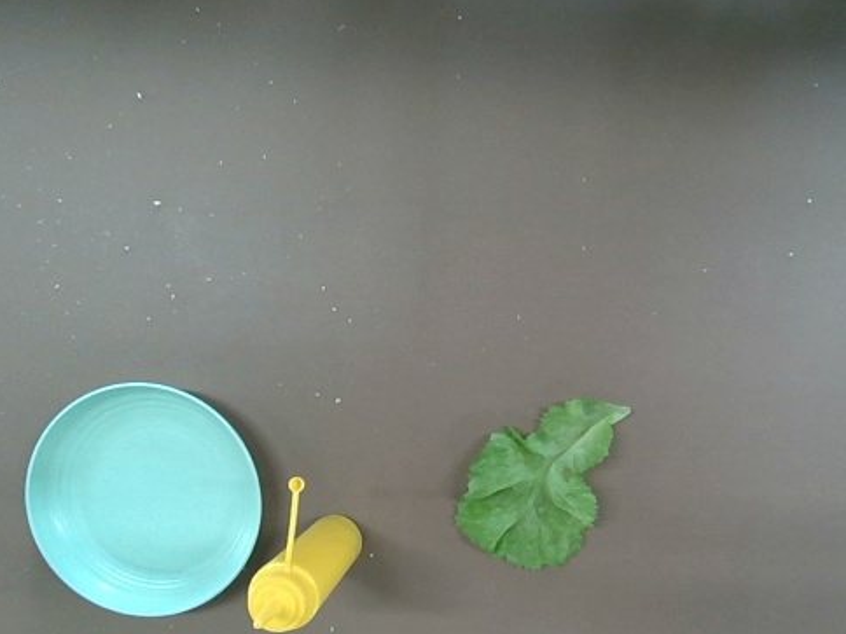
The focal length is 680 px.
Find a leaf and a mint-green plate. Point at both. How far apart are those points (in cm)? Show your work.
Leaf: at (528, 507), depth ≈ 57.5 cm
Mint-green plate: at (144, 500), depth ≈ 58.0 cm
Offset across the image ≈ 33.1 cm
Depth offset = 58.0 - 57.5 = 0.5 cm
Distance = √(offset across the image² + depth offset²) = √(33.1² + 0.5²) = 33.1 cm
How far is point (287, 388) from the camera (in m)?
0.576
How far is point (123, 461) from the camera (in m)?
0.576
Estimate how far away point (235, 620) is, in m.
0.595
